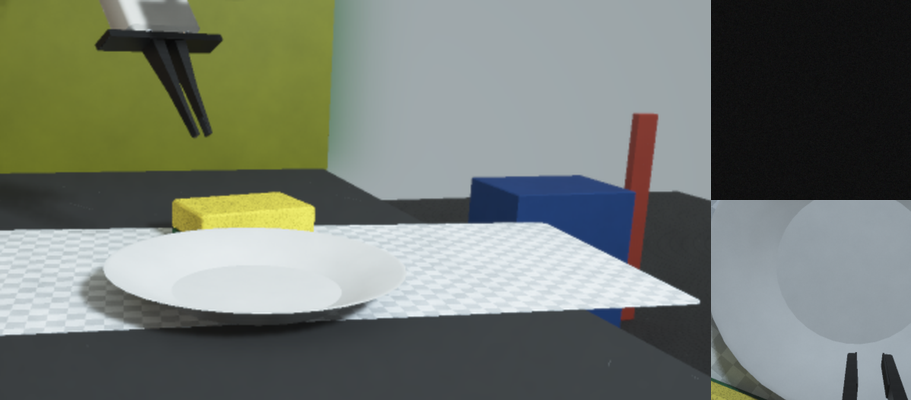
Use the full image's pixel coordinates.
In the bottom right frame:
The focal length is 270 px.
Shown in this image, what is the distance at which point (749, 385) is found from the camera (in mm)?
202

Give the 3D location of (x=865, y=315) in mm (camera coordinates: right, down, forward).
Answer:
(40, 11, 196)

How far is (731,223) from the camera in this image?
0.652ft

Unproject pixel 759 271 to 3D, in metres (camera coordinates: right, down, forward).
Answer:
(-0.037, -0.020, 0.203)

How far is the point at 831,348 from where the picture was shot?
7.61 inches

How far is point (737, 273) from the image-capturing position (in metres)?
0.198

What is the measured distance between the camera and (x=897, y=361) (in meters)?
0.183

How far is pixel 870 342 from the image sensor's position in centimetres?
19.3

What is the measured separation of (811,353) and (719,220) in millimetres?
112

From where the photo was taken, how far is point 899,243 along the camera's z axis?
0.656 ft

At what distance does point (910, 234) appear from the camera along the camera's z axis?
0.200 metres
